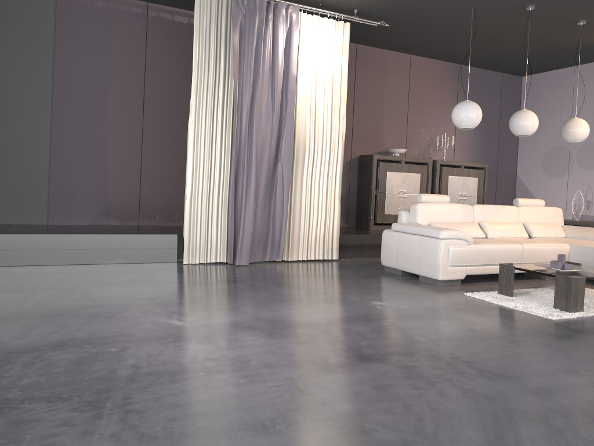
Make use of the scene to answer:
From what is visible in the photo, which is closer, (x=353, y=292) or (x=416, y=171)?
(x=353, y=292)

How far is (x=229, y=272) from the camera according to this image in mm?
5041

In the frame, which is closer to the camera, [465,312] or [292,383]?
[292,383]

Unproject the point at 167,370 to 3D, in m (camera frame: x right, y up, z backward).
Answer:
(-0.59, -0.79, -2.36)

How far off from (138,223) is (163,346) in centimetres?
381

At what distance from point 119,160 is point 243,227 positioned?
1861 millimetres

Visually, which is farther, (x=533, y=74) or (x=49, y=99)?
(x=533, y=74)

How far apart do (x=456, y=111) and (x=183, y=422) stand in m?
4.37

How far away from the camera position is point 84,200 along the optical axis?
5981 millimetres

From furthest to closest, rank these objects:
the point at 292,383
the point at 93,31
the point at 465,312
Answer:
1. the point at 93,31
2. the point at 465,312
3. the point at 292,383

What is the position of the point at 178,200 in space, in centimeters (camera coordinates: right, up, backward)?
(-149, -4, -648)

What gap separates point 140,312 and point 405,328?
173 centimetres

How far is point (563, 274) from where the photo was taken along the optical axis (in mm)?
4083

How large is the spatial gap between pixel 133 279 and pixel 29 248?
47.2 inches

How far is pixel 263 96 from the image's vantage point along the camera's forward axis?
5513 mm

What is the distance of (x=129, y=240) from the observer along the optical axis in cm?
525

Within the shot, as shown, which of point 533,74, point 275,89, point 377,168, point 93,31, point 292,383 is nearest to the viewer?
point 292,383

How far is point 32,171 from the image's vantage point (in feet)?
18.9

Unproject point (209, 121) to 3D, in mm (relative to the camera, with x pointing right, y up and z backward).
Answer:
(-927, 806, -5421)

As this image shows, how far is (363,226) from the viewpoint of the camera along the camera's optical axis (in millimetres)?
7452

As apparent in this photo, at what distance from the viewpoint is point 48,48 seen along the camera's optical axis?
227 inches

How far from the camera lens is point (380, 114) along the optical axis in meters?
7.79

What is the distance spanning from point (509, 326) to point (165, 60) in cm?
490
